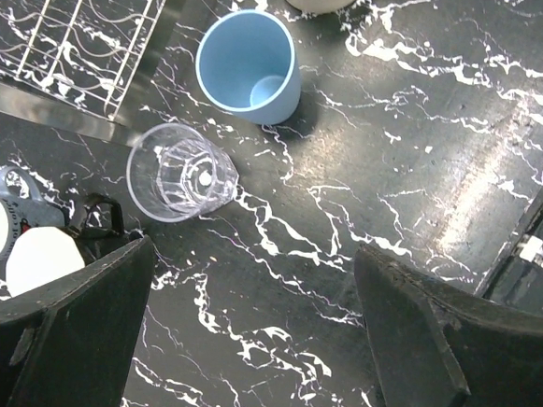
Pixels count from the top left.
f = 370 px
| point-to-point distance the surface at 65,43–the surface at 217,135 | 23.5 cm |
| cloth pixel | cloth not visible |
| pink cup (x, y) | not in this picture |
| the blue cup z distance from camera | 34.6 cm |
